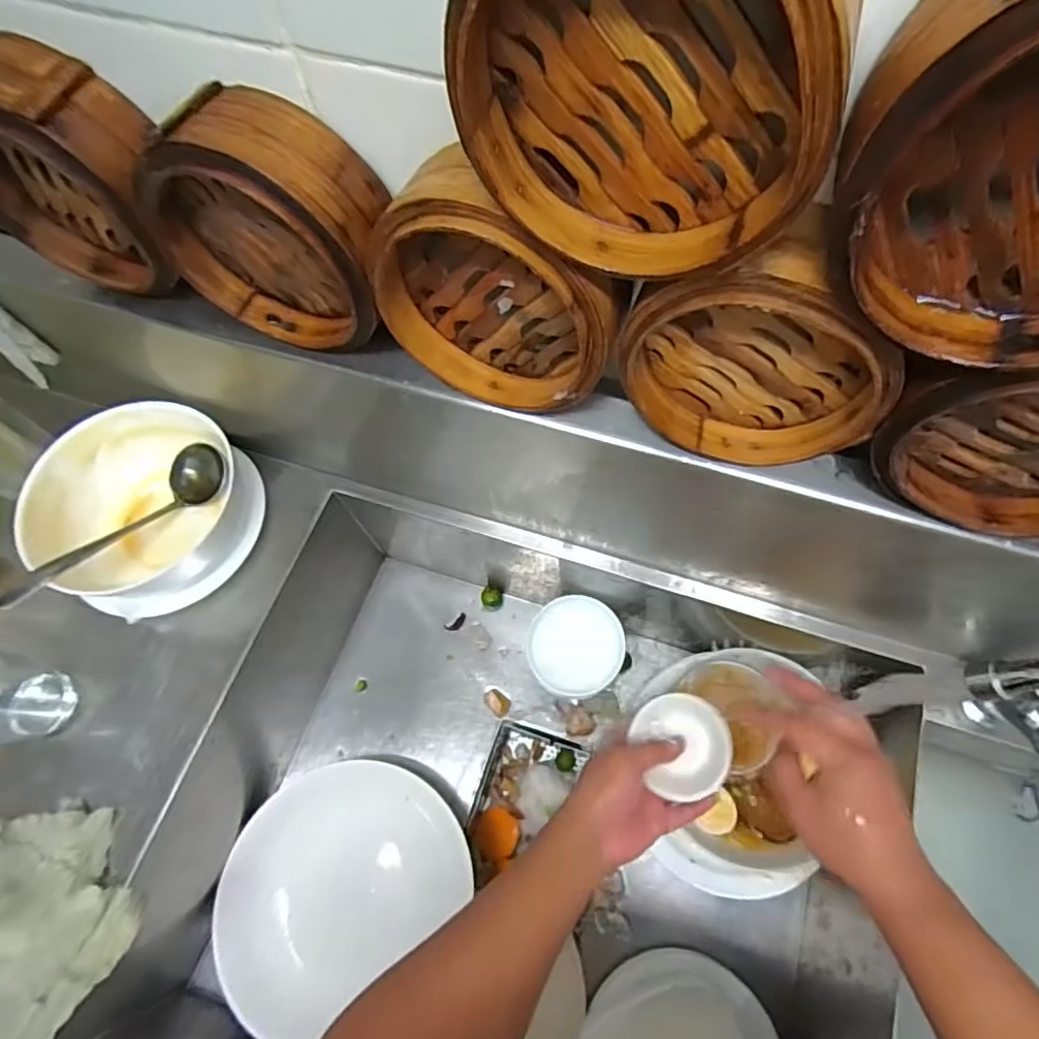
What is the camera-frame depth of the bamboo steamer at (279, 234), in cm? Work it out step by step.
Edges: (262, 90), (262, 333)
Physical size parallel to the image plane ≈ 15.0 cm
Size in pixels = 333 - 90 = 243 px
Focal length ≈ 610 px
Distance from the camera = focal length * physical size / size in pixels = 610 * 15.0 / 243 = 37.7 cm
